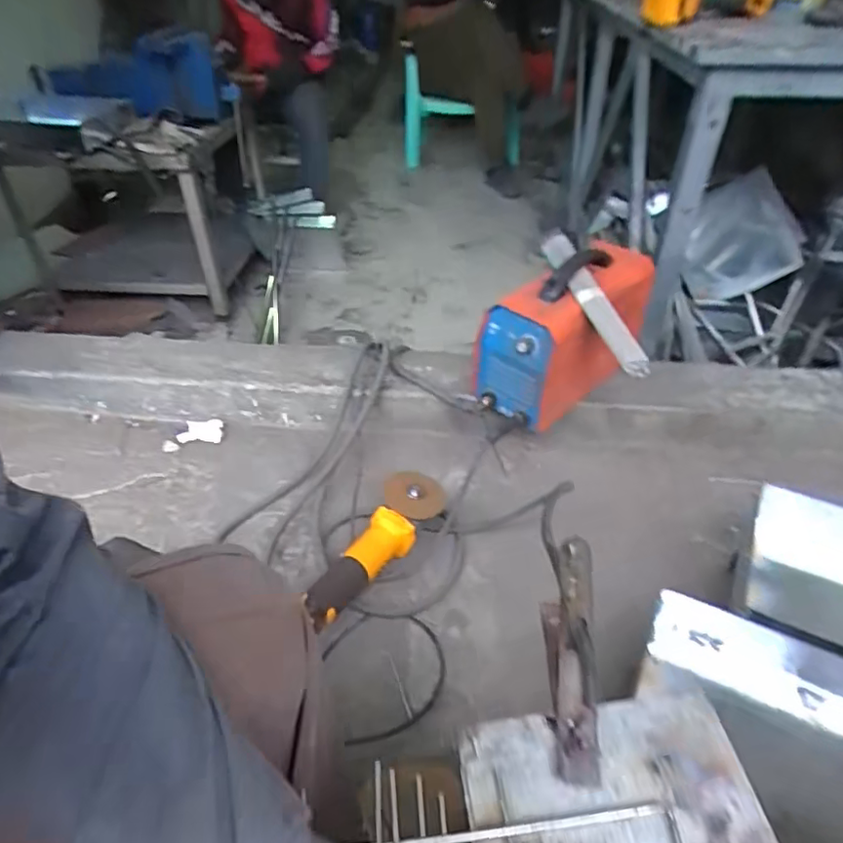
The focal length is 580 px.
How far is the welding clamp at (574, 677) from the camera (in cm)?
38.4
